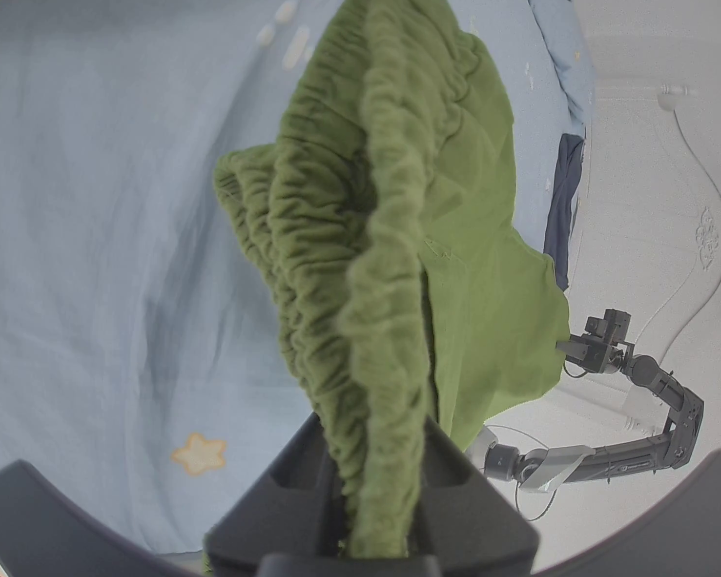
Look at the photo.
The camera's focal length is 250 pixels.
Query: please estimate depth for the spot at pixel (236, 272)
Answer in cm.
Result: 11.7 cm
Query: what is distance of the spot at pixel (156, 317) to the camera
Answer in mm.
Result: 97 mm
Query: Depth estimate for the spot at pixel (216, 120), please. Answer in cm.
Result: 8.7 cm
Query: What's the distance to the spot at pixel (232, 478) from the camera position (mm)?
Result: 146 mm
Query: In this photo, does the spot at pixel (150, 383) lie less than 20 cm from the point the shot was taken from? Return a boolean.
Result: True
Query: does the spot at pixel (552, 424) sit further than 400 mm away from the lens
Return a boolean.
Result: True
